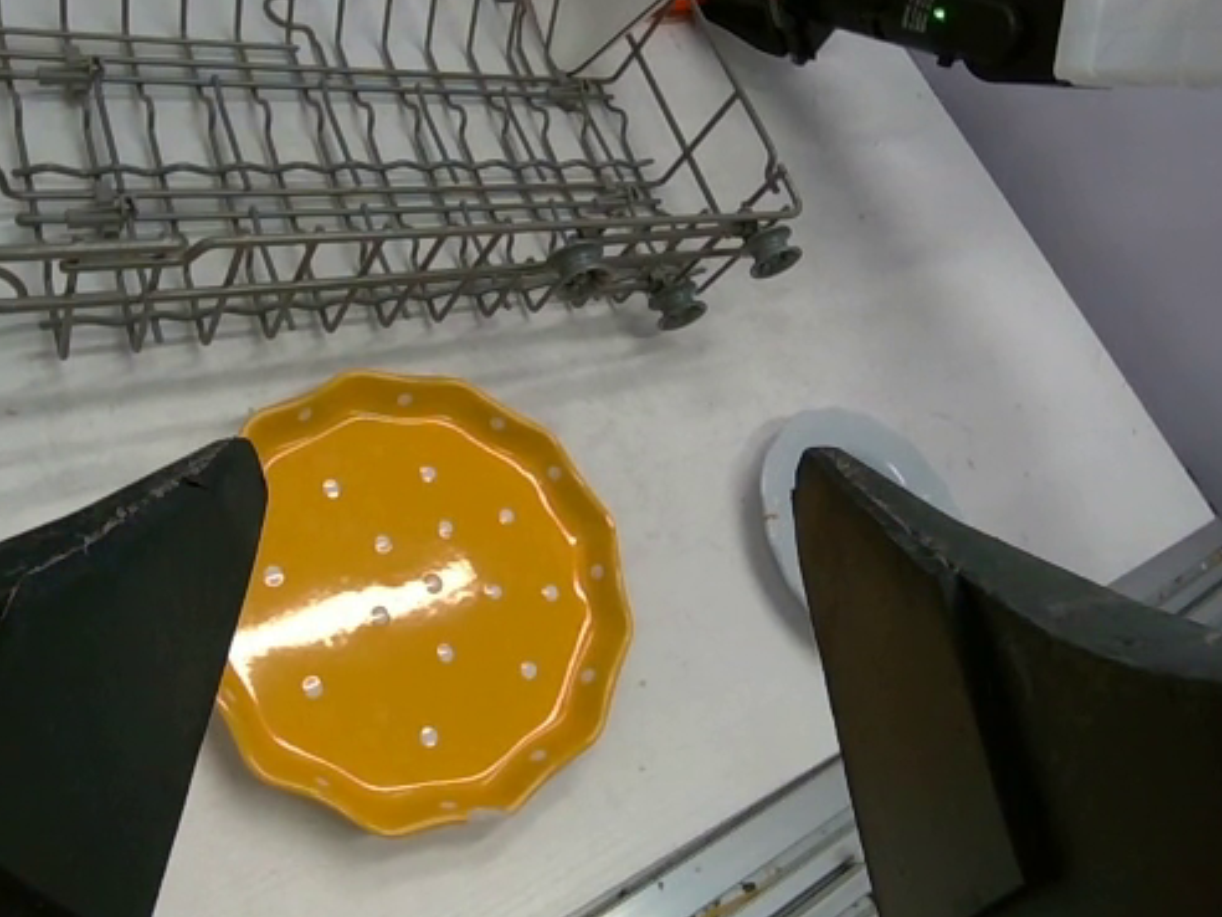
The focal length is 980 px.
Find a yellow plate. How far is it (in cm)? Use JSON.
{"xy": [430, 647], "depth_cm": 41.1}
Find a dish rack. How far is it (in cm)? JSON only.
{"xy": [192, 68], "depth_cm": 50.5}
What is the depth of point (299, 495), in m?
0.416
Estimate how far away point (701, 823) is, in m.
0.436
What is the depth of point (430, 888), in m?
0.374
